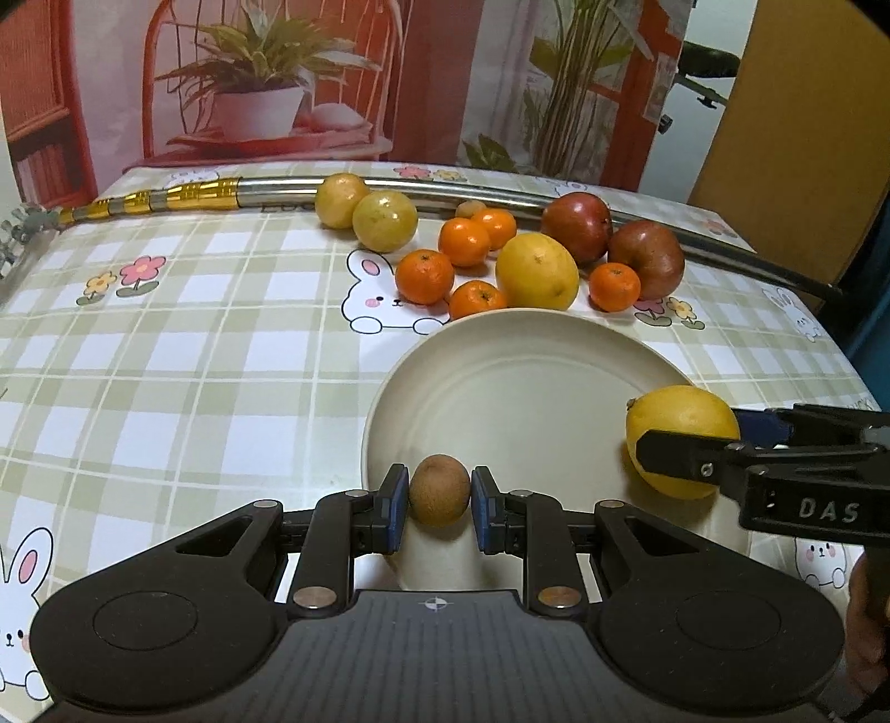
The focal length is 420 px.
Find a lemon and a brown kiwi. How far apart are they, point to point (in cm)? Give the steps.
Lemon: pixel (535, 272), depth ≈ 23.6 cm
Brown kiwi: pixel (440, 483), depth ≈ 14.0 cm
Difference in the image plane ≈ 11.4 cm
Depth difference = 23.6 - 14.0 = 9.6 cm
Total distance = sqrt(difference in the image plane^2 + depth difference^2) = sqrt(11.4^2 + 9.6^2) = 14.9 cm
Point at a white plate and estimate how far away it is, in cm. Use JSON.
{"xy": [520, 392], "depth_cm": 21.2}
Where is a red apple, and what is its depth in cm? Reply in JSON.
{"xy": [576, 219], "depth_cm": 28.8}
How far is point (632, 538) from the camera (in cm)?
7.5
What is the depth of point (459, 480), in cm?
14.3
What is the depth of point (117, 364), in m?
0.193
